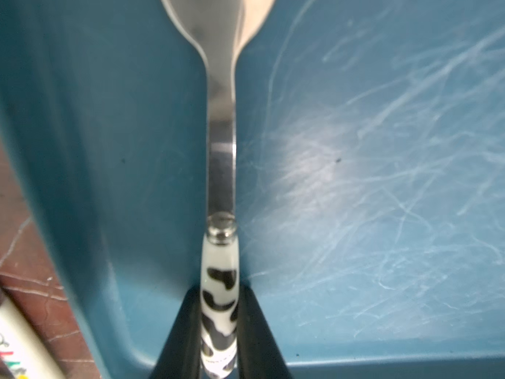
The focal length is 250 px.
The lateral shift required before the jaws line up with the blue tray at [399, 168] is 0.05 metres to the right.
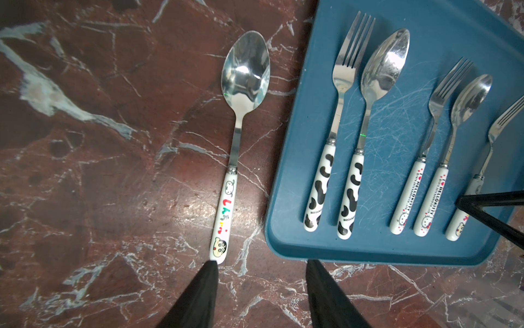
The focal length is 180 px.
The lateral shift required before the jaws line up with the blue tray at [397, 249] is 0.18 metres to the right.
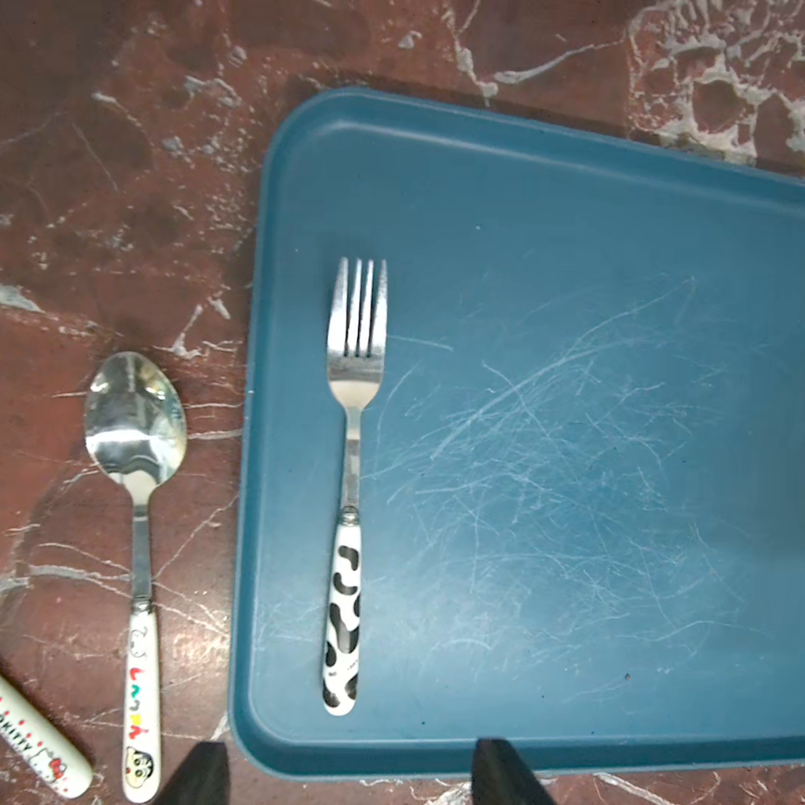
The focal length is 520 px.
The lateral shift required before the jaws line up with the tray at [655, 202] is 0.13 metres to the right.
